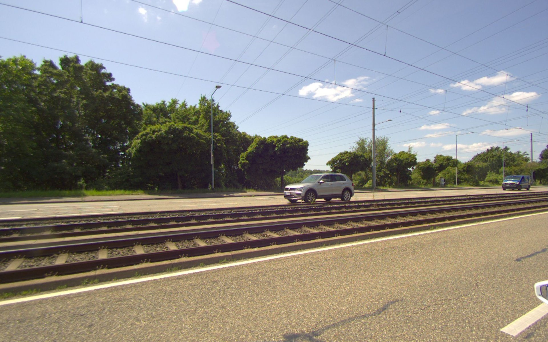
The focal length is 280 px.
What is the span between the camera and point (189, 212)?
10744 mm

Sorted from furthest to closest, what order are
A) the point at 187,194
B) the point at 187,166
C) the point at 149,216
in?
1. the point at 187,166
2. the point at 187,194
3. the point at 149,216

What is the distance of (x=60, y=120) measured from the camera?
24352 millimetres

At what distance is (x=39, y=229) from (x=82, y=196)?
443 inches

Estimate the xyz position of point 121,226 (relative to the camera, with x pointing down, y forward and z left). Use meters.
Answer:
(1.58, 8.67, 4.78)

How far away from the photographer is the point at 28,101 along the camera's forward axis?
2231 cm

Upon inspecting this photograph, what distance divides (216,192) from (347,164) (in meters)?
17.4

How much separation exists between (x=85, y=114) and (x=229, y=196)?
1657cm

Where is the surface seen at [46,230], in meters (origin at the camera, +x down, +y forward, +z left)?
(1.56, 7.92, 6.48)

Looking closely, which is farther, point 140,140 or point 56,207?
point 140,140

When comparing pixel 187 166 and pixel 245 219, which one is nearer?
pixel 245 219

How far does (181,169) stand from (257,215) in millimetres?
15728

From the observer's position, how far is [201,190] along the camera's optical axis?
24.8 meters

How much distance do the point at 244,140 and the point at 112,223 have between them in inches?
1511

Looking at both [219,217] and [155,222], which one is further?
[219,217]

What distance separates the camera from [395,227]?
24.1 feet

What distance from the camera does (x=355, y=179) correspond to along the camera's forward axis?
1698 cm

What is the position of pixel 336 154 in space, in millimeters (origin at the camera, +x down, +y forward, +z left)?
(-2192, 33677, -7266)

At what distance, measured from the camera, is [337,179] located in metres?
16.1

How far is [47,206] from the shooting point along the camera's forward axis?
44.5 ft

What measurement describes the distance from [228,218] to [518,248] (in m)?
8.17

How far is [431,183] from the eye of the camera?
4405 centimetres

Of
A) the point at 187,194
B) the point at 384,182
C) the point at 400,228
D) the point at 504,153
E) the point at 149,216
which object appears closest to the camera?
the point at 400,228
